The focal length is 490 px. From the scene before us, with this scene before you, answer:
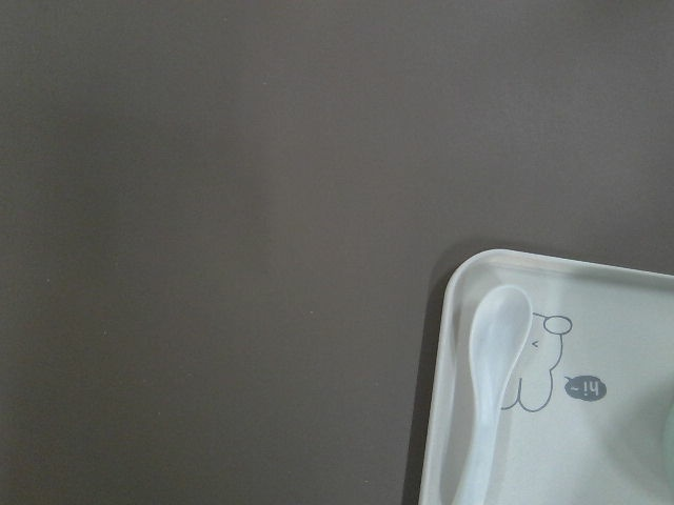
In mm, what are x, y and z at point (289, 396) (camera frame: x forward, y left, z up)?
(295, 29, -85)

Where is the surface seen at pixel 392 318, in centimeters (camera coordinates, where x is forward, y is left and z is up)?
(30.4, -3.4, -3.9)

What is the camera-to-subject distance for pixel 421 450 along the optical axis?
0.30m

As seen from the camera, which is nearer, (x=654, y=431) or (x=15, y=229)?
(x=15, y=229)

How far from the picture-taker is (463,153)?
0.32m

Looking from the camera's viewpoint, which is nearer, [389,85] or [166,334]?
[166,334]

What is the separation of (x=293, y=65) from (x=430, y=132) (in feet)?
0.31

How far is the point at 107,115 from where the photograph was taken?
0.954 feet

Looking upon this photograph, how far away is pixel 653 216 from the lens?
0.33m

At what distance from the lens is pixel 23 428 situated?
10.92 inches

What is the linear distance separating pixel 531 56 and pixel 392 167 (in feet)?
0.40

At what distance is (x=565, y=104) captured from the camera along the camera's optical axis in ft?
1.06

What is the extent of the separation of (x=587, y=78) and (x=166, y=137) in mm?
276

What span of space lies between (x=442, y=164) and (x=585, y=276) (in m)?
0.12

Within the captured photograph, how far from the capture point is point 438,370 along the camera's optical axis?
292 millimetres

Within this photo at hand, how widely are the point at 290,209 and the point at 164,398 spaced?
134 mm

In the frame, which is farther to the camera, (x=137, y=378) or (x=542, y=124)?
(x=542, y=124)

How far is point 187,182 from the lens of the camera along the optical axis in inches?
11.58

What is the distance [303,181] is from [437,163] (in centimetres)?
8.6

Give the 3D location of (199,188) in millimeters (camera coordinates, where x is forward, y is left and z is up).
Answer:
(295, 83, 40)

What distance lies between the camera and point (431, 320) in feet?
1.01
